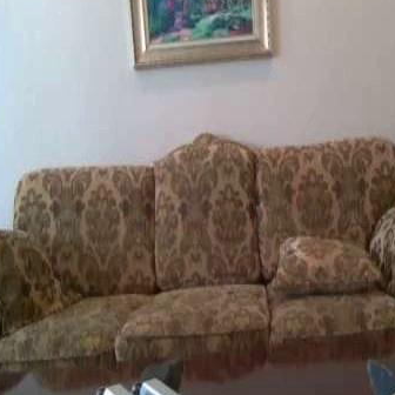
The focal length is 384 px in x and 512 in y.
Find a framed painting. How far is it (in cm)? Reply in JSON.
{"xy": [201, 6], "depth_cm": 216.1}
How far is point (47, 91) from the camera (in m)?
2.213
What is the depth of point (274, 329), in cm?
136.8
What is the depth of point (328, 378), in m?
0.800
